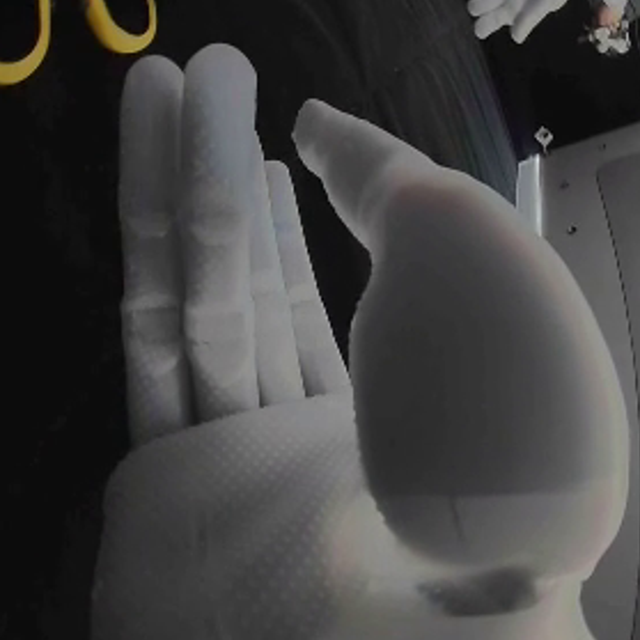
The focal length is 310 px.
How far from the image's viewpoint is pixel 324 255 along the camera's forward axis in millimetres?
724

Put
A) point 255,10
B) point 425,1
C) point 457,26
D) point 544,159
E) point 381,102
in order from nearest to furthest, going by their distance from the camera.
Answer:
point 255,10 < point 381,102 < point 425,1 < point 457,26 < point 544,159

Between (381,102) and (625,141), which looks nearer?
(381,102)

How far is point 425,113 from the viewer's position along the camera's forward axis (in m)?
1.117

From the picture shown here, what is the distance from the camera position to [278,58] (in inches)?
24.37

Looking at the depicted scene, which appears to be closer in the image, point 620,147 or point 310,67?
point 310,67

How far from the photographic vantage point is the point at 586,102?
5.750 ft

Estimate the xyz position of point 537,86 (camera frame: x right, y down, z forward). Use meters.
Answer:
(1.914, -1.593, 1.936)

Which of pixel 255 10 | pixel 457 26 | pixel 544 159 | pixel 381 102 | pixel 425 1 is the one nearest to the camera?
pixel 255 10

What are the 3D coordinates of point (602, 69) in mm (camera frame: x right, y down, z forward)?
(2354, -1577, 1504)

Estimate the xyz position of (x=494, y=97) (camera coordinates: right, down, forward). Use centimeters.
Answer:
(146.3, -146.9, 203.7)

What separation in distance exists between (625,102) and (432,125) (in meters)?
2.290

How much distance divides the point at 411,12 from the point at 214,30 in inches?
43.44

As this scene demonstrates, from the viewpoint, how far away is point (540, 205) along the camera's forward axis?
1.933m

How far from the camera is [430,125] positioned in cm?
113.8

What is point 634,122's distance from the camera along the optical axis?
5.103 ft

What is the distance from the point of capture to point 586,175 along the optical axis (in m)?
1.742

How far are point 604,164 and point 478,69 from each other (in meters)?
1.244

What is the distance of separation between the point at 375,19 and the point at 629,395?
1.681m

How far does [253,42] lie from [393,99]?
57.8cm

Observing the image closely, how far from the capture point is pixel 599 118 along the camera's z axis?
174.7cm

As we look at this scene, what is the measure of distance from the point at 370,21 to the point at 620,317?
1.656m

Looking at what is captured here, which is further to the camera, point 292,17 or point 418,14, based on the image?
point 418,14
